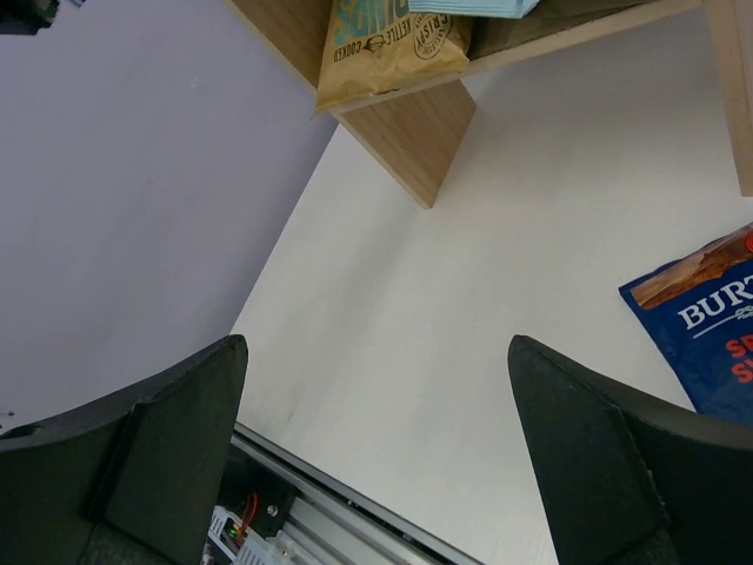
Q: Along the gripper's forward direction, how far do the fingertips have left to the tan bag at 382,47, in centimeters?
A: 37.1 cm in the pointing direction.
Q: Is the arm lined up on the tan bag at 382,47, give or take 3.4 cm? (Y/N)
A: N
